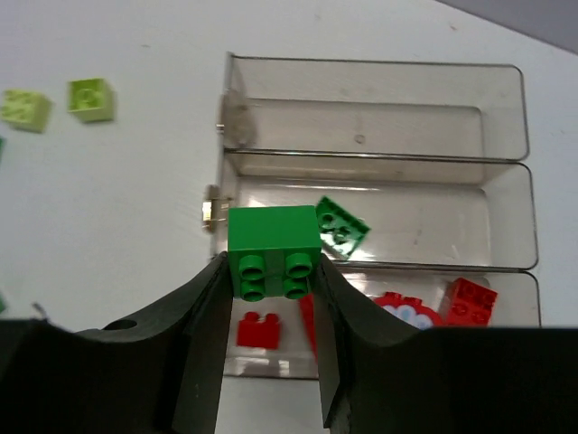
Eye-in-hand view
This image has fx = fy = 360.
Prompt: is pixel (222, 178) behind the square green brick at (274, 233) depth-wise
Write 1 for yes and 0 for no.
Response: 1

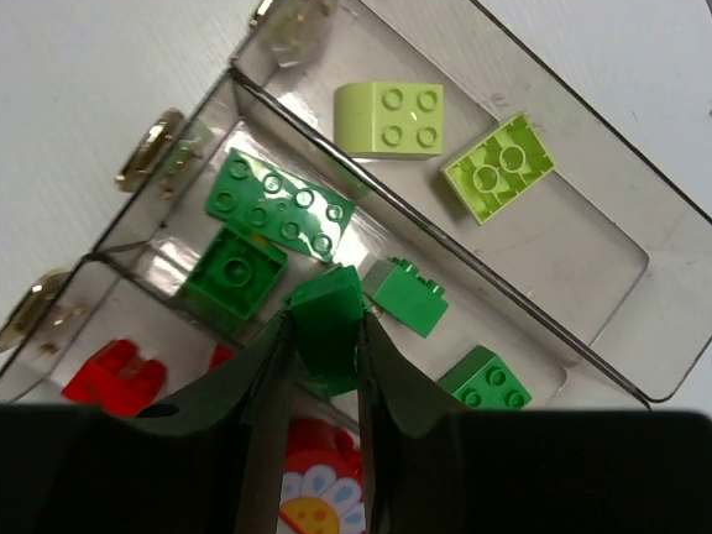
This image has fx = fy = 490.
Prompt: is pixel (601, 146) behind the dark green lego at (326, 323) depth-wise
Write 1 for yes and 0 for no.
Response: 1

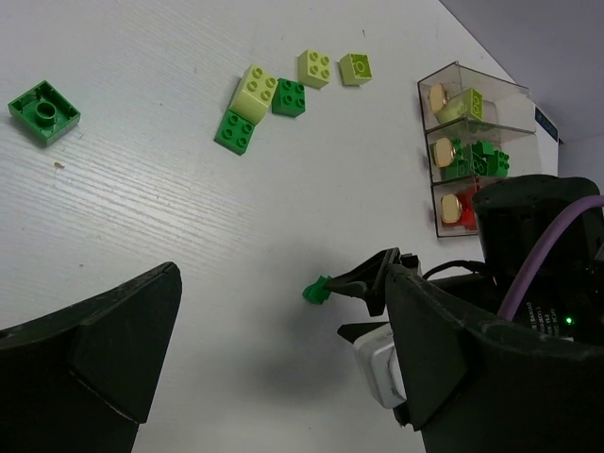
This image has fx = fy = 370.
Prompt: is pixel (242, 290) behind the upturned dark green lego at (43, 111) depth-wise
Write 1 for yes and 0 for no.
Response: 1

